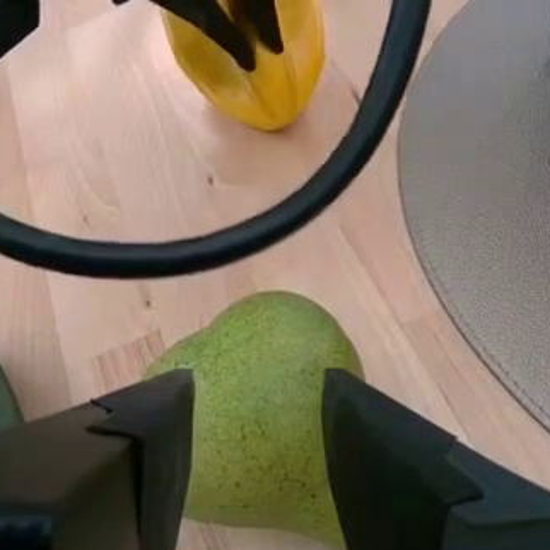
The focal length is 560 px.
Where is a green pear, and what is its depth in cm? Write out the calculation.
Location: (260, 356)
Edges: (238, 524), (263, 293)
Size in pixels = sqrt((263 - 238)^2 + (524 - 293)^2) = 232 px
Physical size: about 6.7 cm
Distance from the camera = focal length * physical size / size in pixels = 560 * 6.7 / 232 = 16.2 cm
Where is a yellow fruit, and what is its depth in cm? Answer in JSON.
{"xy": [263, 96], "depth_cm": 27.0}
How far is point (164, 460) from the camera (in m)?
0.070
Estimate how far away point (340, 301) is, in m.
0.241
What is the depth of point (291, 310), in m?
0.165
